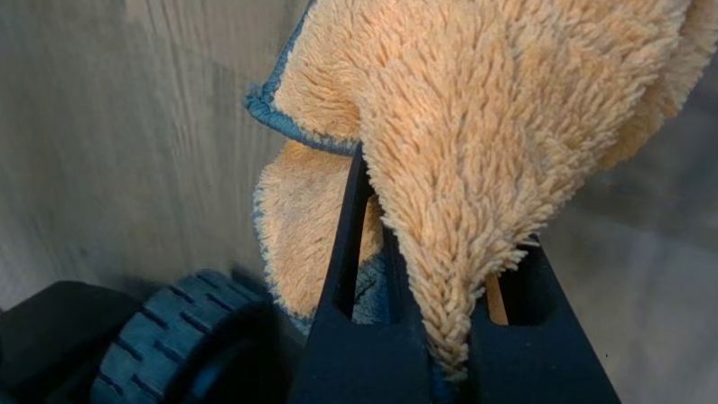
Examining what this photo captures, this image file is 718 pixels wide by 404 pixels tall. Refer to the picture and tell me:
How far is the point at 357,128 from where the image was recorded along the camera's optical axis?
4.66 inches

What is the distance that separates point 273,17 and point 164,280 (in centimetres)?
34.2

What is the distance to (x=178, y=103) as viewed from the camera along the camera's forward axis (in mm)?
390

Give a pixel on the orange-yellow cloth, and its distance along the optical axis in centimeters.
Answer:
[519, 44], 8.4 centimeters

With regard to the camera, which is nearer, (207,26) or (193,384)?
(207,26)

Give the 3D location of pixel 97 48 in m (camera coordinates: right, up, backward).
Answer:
(-0.186, 0.109, -0.408)

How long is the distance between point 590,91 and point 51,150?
1.849ft

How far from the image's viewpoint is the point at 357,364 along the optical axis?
0.256 ft

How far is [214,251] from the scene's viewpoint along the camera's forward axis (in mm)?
475

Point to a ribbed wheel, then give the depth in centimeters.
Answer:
[175, 352], 38.6 centimeters

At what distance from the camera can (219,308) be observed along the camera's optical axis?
416 mm

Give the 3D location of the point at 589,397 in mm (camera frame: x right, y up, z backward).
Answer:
(30, -25, -76)

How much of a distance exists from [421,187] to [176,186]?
395mm

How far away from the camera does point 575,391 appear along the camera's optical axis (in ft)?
0.250

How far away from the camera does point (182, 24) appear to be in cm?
34.3

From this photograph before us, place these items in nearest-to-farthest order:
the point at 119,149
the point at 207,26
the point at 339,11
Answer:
the point at 339,11 < the point at 207,26 < the point at 119,149

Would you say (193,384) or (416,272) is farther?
(193,384)

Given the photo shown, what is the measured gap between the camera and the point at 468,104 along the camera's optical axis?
85 mm

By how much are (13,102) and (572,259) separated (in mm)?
512
